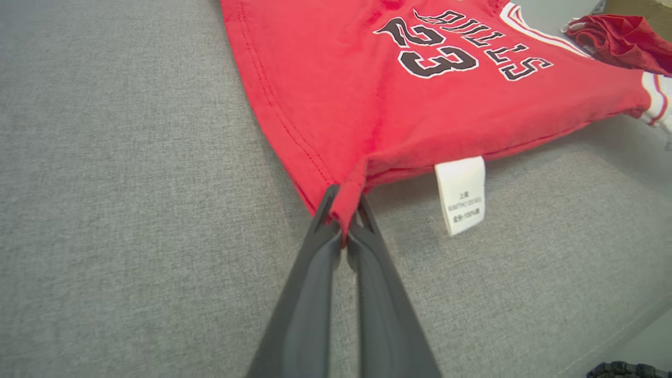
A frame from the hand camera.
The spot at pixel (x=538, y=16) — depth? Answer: Roughly 15.9 inches
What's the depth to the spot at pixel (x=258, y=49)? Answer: Roughly 7.6 inches
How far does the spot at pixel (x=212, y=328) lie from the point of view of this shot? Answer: Roughly 4.1 inches
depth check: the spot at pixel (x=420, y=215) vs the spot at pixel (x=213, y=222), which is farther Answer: The spot at pixel (x=420, y=215)
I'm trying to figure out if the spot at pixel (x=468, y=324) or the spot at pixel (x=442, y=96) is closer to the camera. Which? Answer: The spot at pixel (x=468, y=324)
